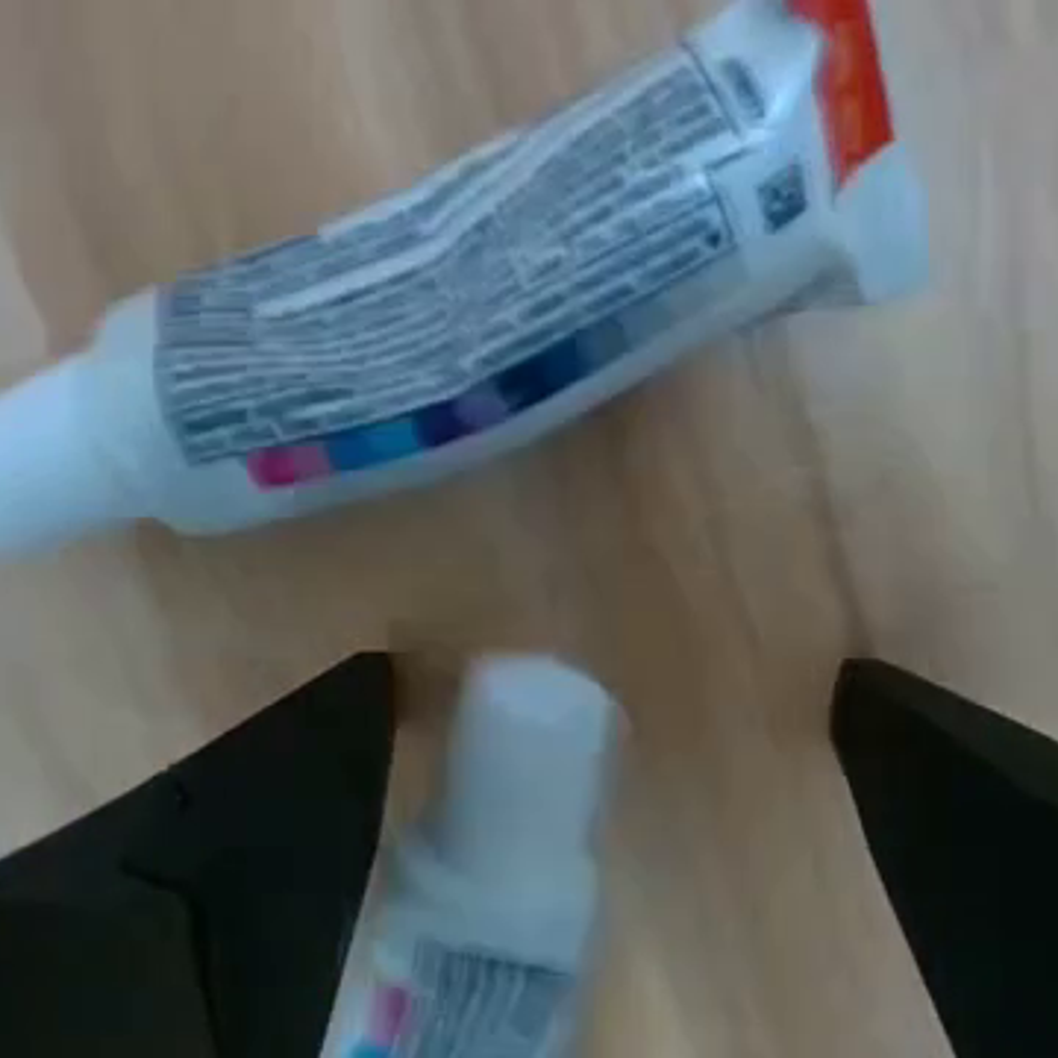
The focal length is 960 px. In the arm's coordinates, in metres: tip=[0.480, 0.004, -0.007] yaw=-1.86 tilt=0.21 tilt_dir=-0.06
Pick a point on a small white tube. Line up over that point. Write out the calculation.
Small white tube: at (483, 853)
Going straight down, the gripper lands at: (621, 682)
Offset right in the picture ≈ -0.015 m
Offset up in the picture ≈ -0.016 m
Picture right, in the arm's axes = (cos(yaw), sin(yaw)) = (cos(-1.86), sin(-1.86)) = (-0.285, -0.958)
Picture up, in the arm's axes = (-sin(yaw), cos(yaw)) = (0.958, -0.285)
Move = offset right · picture right + offset up · picture up = -0.015 · (-0.285, -0.958) + (-0.016) · (0.958, -0.285) = (-0.011, 0.019) m
New position = tip + move = (0.480, 0.004) + (-0.011, 0.019) = (0.469, 0.023) m
Distance to move = √((-0.011)² + 0.019²) = 0.022 m
Lined up before the move (within 0.02 m)? 0.022 ≥ 0.02, so no
